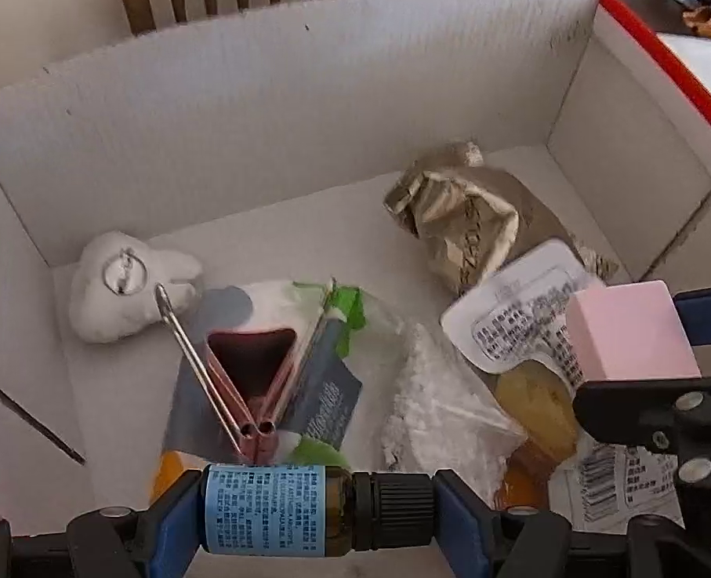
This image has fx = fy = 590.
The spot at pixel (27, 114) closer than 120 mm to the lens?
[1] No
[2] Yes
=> [1]
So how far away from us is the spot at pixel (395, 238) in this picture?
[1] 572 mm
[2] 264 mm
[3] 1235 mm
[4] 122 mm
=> [2]
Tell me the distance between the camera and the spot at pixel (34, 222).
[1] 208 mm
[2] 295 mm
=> [1]
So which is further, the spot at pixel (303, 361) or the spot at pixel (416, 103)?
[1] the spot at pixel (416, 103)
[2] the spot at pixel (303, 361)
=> [1]
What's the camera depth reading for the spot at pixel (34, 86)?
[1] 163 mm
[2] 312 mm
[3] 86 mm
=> [1]
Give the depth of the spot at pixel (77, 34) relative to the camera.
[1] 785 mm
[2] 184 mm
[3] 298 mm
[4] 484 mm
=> [1]
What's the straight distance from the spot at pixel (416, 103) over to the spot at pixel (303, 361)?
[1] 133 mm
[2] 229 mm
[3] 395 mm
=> [1]
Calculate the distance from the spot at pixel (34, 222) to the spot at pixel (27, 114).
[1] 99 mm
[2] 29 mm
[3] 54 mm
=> [3]
